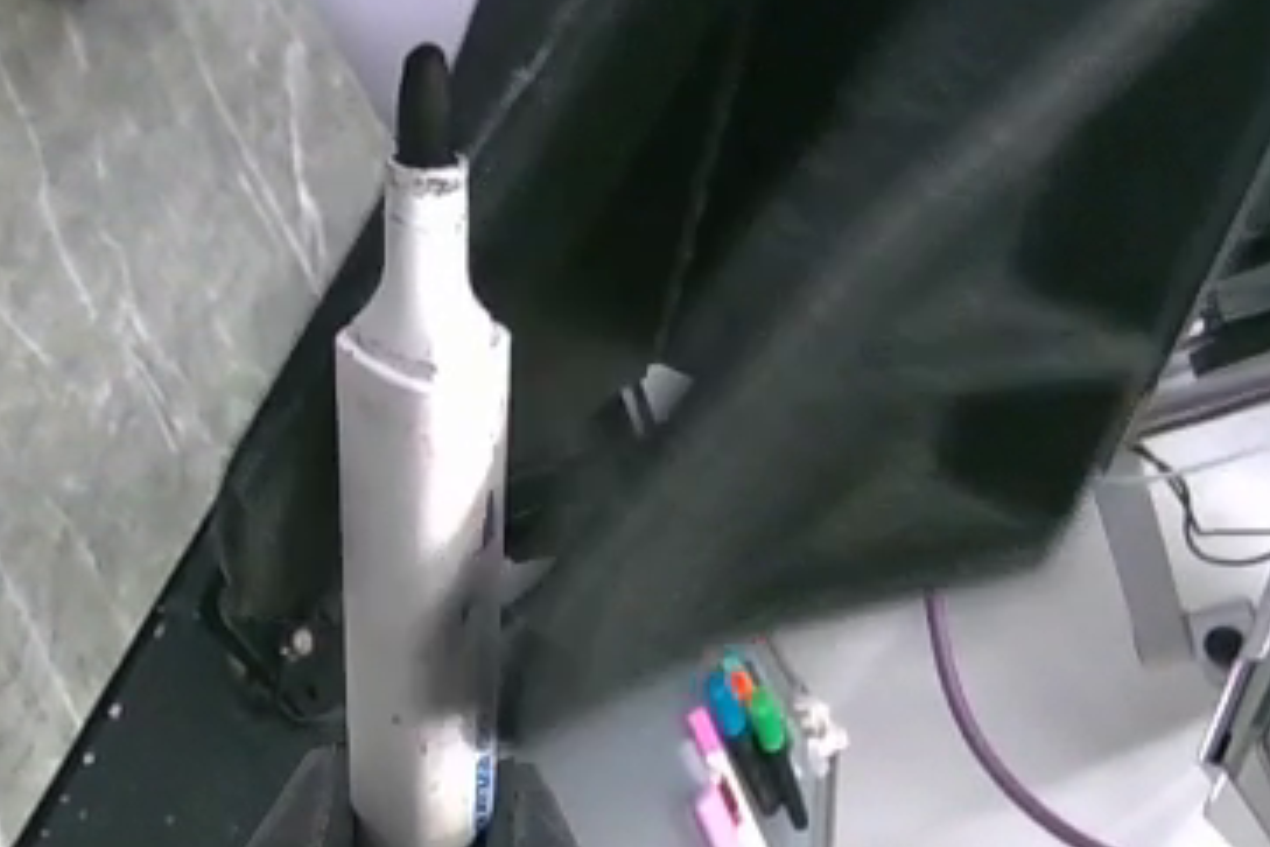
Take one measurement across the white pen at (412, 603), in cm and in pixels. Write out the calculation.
Physical size ≈ 1.2 cm
Edges: (344, 603), (498, 603)
Apparent size = 498 − 344 = 154 px
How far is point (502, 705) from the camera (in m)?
0.108
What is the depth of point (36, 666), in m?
0.421
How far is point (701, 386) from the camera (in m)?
0.101
